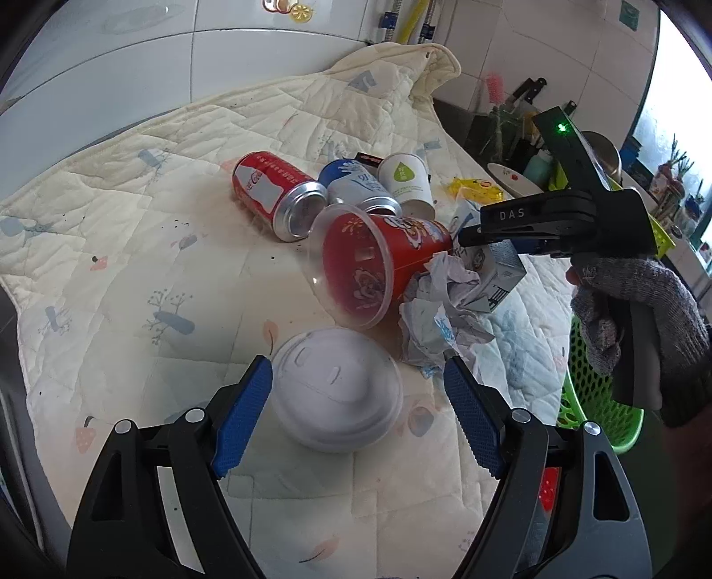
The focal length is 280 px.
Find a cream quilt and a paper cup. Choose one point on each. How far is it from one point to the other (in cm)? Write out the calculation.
Cream quilt: at (147, 288), depth ≈ 19.5 cm
Paper cup: at (394, 248), depth ≈ 17.8 cm
Difference across the image ≈ 21.7 cm
Depth difference = 19.5 - 17.8 = 1.7 cm
Total distance = √(difference across the image² + depth difference²) = √(21.7² + 1.7²) = 21.8 cm
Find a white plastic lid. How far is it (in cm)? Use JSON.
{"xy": [337, 390], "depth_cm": 16.3}
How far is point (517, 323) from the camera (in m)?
0.258
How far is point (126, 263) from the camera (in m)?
0.205
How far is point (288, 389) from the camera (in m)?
0.157
